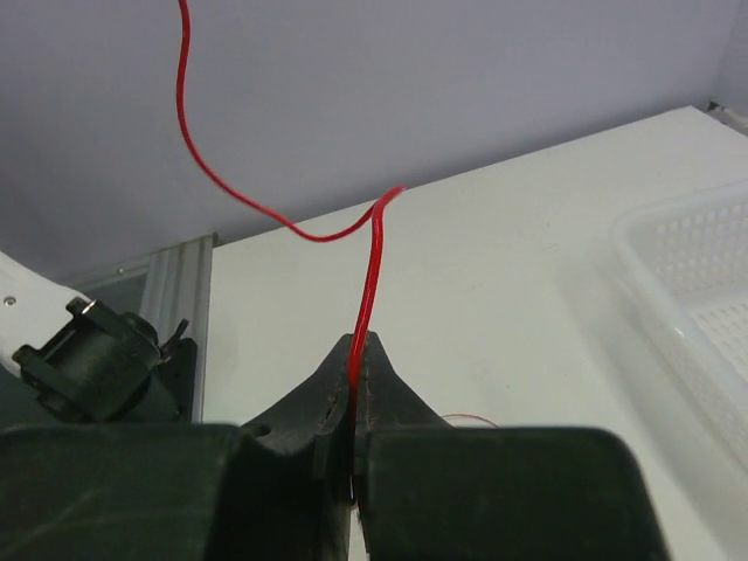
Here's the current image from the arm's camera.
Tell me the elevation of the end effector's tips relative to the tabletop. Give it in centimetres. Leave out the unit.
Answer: 24.7
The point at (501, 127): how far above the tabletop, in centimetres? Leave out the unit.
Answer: 3.8
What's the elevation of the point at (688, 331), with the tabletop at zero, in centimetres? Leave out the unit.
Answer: 10.4
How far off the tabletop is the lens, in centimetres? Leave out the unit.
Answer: 36.3
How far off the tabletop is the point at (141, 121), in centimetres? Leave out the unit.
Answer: 17.8
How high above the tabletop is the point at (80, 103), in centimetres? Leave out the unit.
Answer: 21.5
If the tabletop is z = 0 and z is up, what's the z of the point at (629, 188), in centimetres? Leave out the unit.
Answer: 0.0
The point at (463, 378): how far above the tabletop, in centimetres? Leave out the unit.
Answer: 0.0
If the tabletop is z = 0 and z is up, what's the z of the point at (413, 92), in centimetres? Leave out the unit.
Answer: 12.0
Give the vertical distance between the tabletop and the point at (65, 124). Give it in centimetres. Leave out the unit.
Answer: 19.9
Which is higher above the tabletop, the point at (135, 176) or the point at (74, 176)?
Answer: point at (74, 176)
